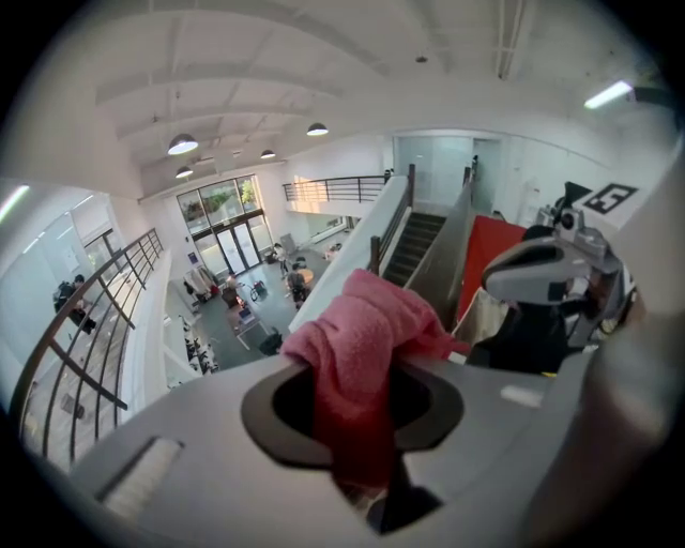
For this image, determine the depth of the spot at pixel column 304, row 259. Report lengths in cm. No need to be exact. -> 637
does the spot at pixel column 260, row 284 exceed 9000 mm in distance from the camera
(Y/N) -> N
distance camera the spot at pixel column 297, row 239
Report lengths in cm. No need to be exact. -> 880
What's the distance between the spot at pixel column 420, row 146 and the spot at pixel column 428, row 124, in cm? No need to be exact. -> 178
